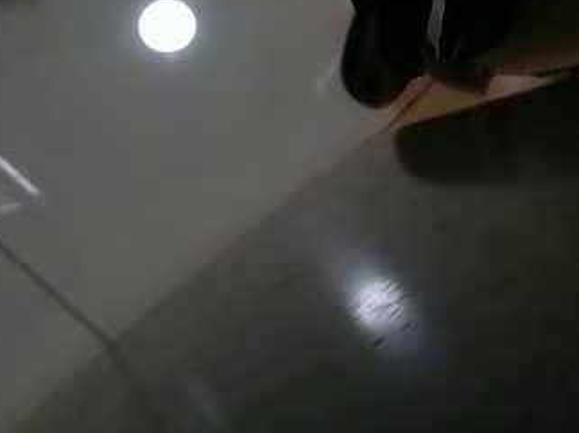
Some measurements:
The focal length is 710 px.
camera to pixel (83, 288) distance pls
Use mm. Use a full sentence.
The range from the camera to pixel (83, 288) is 732 mm.
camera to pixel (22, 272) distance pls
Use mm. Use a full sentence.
The range from the camera to pixel (22, 272) is 727 mm.
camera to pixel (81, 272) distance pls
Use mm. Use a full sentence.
The range from the camera to pixel (81, 272) is 730 mm.
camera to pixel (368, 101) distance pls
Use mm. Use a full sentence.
The range from the camera to pixel (368, 101) is 679 mm.
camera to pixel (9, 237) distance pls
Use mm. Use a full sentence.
The range from the camera to pixel (9, 237) is 722 mm.
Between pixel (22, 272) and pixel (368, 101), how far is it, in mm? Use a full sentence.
The real-world distance between pixel (368, 101) and pixel (22, 272) is approximately 377 mm.
